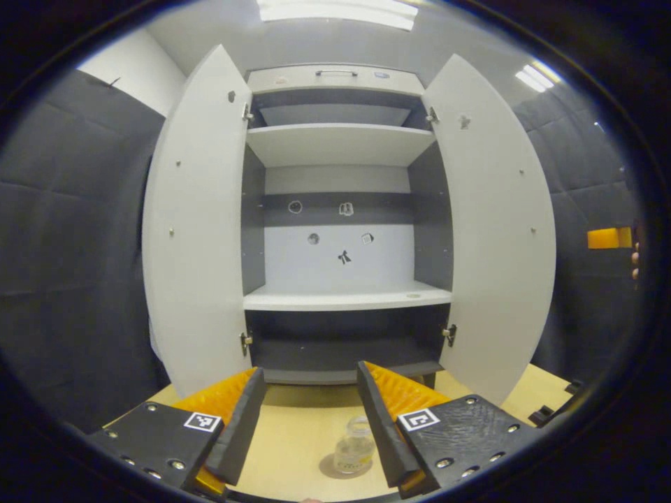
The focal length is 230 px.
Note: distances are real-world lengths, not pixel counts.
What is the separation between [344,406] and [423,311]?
1.194ft

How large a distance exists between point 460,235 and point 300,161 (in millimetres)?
524

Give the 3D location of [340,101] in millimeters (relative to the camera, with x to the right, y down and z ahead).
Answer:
(31, -491, 512)

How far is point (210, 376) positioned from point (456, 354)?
1.579 ft

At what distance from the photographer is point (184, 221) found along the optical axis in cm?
25.2

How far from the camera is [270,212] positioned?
68.6 centimetres

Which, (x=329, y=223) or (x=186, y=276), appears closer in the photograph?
(x=186, y=276)

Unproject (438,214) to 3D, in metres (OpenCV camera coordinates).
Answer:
(0.269, -0.109, 0.530)

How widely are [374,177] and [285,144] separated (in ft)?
1.081

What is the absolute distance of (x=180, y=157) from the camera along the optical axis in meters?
0.226

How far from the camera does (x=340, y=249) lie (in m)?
0.712

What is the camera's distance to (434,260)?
0.562 m

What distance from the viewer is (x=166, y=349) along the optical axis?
18.7cm

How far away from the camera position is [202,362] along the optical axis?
0.257 m

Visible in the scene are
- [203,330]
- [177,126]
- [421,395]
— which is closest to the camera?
[421,395]

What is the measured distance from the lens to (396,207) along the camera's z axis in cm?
72.7

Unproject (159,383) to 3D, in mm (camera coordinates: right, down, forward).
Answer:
(-820, 732, 635)

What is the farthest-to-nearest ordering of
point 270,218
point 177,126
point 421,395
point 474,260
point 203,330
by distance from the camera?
1. point 270,218
2. point 474,260
3. point 203,330
4. point 177,126
5. point 421,395

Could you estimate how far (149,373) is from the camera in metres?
0.609

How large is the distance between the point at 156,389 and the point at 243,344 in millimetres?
838

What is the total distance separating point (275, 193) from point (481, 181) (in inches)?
23.29

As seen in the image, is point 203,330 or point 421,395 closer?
point 421,395
